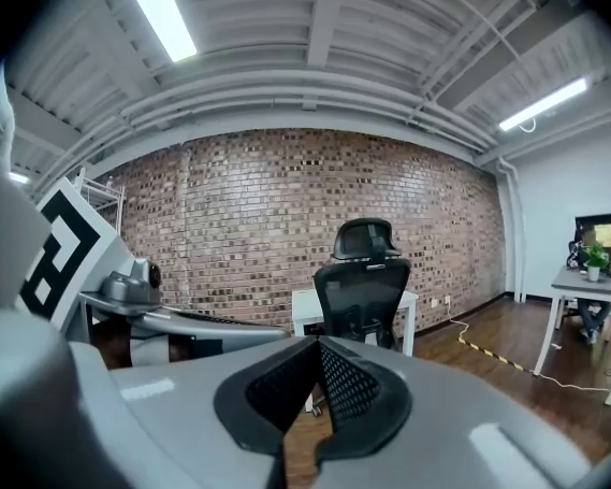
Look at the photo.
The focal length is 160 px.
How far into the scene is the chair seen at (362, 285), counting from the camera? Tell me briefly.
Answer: 0.71 meters from the camera.
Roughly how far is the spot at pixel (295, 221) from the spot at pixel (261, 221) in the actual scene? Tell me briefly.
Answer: Roughly 0.30 meters in a straight line.
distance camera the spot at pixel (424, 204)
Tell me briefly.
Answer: Its depth is about 1.58 meters.
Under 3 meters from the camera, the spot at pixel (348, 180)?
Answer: Yep.
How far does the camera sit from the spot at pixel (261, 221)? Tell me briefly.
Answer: Somewhere near 1.41 meters.
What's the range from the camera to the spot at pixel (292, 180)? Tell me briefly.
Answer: 1.46 meters or so.
